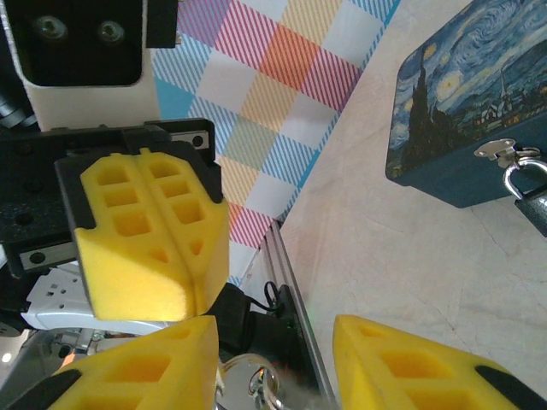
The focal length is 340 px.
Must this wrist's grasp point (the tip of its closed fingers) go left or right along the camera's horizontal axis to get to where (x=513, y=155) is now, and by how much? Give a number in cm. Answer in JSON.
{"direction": "right", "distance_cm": 14.5}

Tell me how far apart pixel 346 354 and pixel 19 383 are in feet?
2.931

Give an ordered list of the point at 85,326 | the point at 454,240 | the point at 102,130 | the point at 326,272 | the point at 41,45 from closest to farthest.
the point at 41,45
the point at 102,130
the point at 454,240
the point at 85,326
the point at 326,272

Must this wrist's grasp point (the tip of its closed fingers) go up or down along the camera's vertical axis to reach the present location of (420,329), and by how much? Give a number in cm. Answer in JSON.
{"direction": "down", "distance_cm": 6.9}

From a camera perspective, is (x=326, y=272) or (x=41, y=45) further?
(x=326, y=272)

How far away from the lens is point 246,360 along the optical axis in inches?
16.66

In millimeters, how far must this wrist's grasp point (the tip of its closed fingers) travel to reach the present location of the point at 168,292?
32

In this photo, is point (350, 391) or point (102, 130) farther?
point (102, 130)

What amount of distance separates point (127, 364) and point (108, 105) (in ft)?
0.364

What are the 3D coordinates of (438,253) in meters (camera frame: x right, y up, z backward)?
(0.147, -0.041, -0.291)

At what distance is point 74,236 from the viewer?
0.101 m

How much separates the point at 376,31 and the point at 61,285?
64.5cm

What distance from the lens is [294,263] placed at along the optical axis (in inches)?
22.28

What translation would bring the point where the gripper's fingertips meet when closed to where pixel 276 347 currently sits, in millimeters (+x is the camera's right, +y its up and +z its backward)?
(8, -149, -344)

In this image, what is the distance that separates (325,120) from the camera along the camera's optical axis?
26.21 inches

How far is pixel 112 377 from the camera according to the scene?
0.065 metres

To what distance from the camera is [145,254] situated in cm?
9.7

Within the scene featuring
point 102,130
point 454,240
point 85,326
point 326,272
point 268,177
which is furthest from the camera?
point 268,177

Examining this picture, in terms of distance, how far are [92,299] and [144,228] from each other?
0.091ft

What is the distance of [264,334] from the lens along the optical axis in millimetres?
437

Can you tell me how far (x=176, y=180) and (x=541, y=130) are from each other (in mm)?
190

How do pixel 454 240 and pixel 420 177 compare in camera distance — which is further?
pixel 454 240

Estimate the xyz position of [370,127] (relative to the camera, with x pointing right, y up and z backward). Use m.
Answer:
(0.146, 0.114, -0.485)

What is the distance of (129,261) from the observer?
0.313ft

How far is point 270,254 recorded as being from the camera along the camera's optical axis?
2.239ft

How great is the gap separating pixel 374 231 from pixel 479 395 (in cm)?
34.5

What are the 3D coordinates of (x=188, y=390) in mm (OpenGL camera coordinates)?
(-16, -37, -66)
